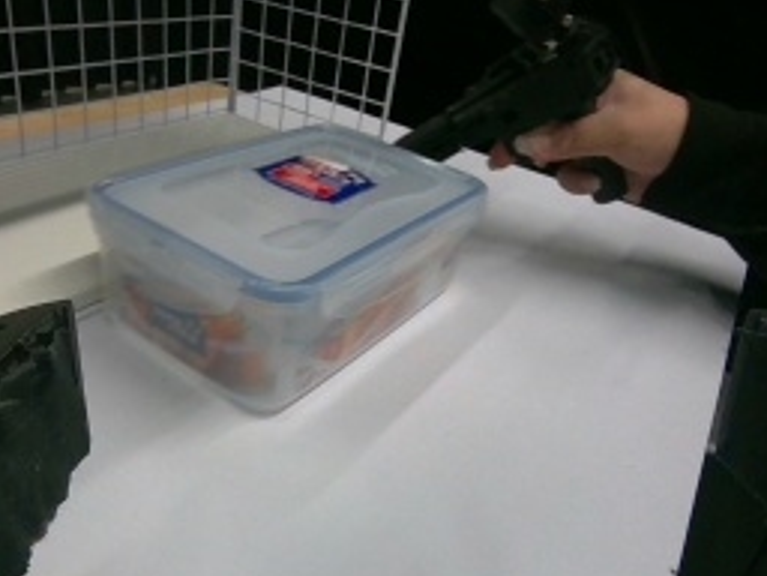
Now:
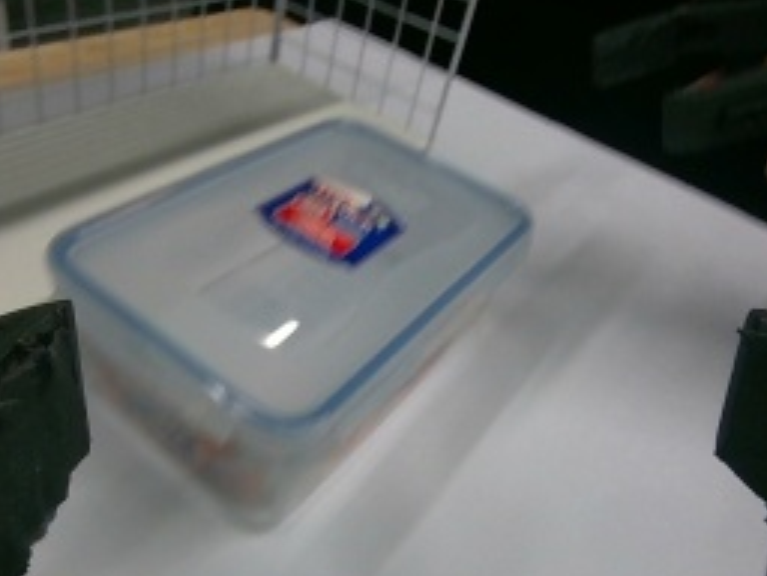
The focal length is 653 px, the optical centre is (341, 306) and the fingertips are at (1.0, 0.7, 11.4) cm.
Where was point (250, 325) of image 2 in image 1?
[253, 233]
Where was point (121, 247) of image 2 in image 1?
[149, 188]
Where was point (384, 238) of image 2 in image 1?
[361, 188]
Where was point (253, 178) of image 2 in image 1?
[248, 156]
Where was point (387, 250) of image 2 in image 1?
[364, 195]
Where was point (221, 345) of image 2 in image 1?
[229, 243]
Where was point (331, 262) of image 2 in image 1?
[316, 200]
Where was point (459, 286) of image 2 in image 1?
[429, 220]
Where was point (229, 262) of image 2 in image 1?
[234, 198]
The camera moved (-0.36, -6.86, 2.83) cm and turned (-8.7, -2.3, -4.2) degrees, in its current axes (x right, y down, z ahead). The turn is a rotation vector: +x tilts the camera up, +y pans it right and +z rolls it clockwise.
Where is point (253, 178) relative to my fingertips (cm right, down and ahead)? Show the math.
Same point in image 1: (248, 156)
Lens distortion: small
Without the rotation = (248, 156) rotated by (8.7, 2.3, 4.2) degrees = (286, 42)
Disparity in y = 42 − 178 = -136 px
Pixels from centre = 42 − 306 = -264 px
Depth = (focal length × move down − pixels from centre × move ahead) ÷ disparity = (653 × (-6.86) − (-264) × 2.83) ÷ (-136) = (-4479.58 − (-747.12)) ÷ (-136) = -3732.46 ÷ (-136) = 27.4 cm
Right of the camera = (x − centre x) × depth ÷ focal length = (253 − 341) × 27.4 ÷ 653 = -3.7 cm
Down from the camera = (y − centre y) × depth ÷ focal length = (178 − 306) × 27.4 ÷ 653 = -5.4 cm
Offset = (right, down, depth) − fingertips = (-3.7, -5.4, 27.4) − (1.0, 0.7, 11.4) = (-4.7, -6.1, 16.0) cm
Between the fingers? no
